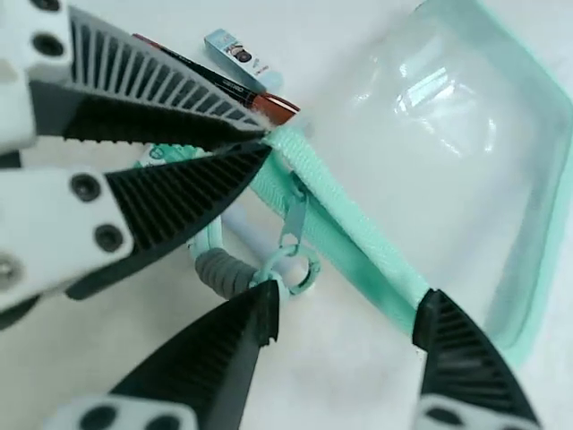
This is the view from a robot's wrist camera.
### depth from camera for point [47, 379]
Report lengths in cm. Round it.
roughly 19 cm

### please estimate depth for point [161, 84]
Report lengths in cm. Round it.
roughly 11 cm

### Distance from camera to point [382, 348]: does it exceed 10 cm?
yes

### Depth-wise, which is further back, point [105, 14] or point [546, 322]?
point [105, 14]

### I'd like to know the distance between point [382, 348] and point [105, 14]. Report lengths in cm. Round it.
roughly 28 cm

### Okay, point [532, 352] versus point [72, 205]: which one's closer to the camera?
point [72, 205]

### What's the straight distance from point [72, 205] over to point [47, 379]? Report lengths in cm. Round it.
roughly 15 cm

